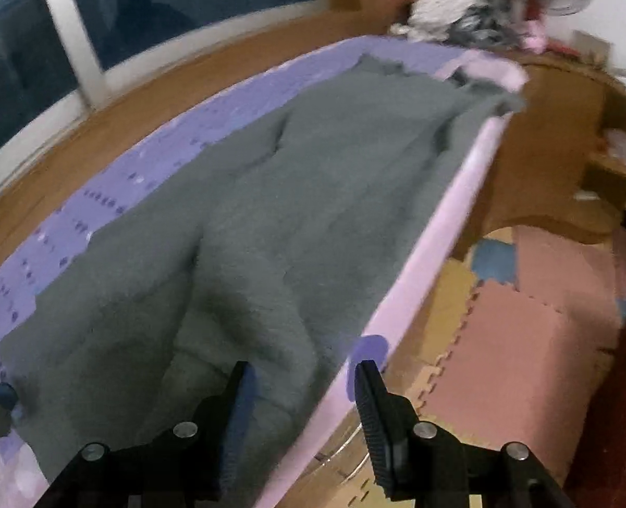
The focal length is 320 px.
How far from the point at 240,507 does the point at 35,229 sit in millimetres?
426

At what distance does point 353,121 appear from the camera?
26.0 cm

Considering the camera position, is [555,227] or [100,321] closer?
[100,321]

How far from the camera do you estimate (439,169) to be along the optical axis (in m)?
0.218

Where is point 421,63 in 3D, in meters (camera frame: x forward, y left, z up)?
(0.499, -0.204, 0.364)

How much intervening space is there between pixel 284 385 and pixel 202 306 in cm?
6.1

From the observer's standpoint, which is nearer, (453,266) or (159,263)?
(159,263)

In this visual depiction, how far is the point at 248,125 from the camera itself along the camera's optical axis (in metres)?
0.332

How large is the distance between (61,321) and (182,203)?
130 mm

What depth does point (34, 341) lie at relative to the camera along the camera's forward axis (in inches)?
6.80

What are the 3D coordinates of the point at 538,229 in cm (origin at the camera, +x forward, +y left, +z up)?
(121.5, -104.7, 14.5)

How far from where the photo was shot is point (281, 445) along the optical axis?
11.8 centimetres

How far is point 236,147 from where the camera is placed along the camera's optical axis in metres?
0.294

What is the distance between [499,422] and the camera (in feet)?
2.393

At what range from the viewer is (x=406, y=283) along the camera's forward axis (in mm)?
176

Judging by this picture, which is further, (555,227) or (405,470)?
(555,227)

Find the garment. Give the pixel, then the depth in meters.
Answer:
(273, 228), 0.196 meters

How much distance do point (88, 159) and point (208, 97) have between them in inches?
8.82
